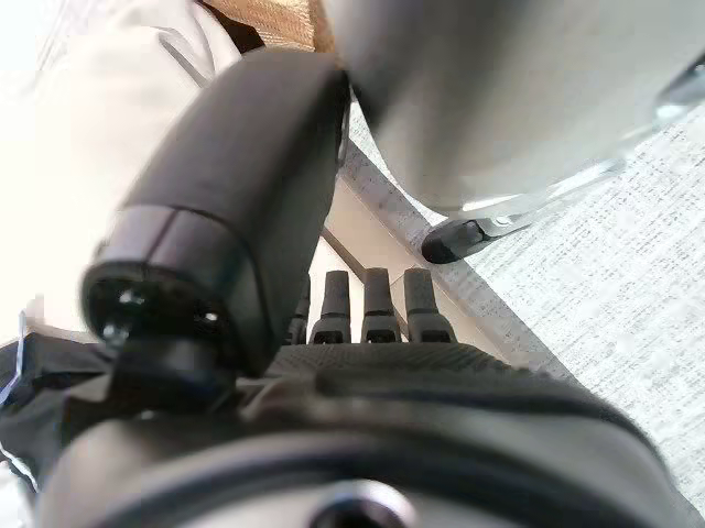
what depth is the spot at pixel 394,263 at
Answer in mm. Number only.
427
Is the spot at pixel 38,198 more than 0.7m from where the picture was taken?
No
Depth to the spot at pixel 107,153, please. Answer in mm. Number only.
359
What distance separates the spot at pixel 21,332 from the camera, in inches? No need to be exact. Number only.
13
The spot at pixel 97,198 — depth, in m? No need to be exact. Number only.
0.34
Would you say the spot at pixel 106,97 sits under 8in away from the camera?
No
